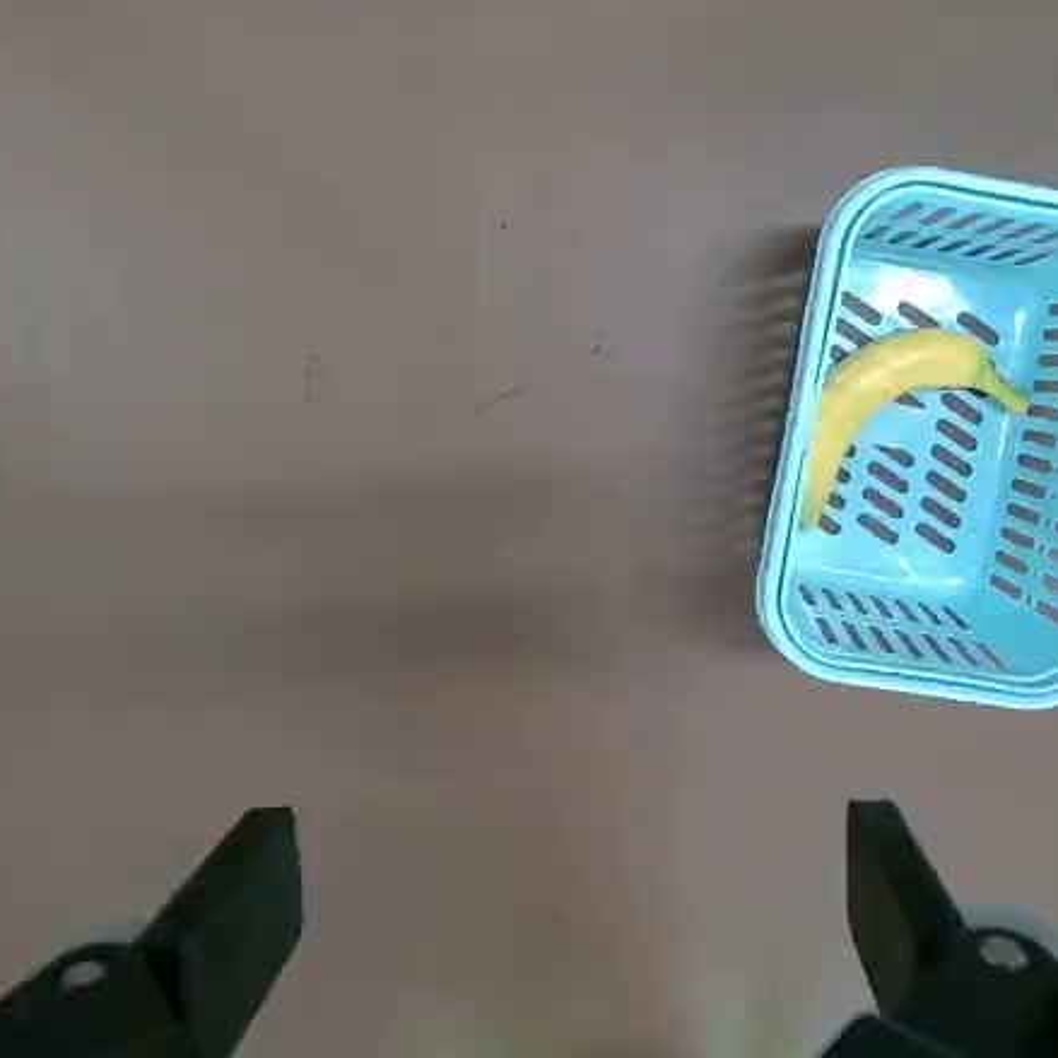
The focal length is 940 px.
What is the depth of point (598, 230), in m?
0.62
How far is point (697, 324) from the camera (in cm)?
62.8
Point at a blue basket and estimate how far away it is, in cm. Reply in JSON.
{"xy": [972, 661], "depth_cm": 54.6}
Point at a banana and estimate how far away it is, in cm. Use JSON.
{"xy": [859, 384], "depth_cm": 59.9}
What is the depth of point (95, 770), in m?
0.67
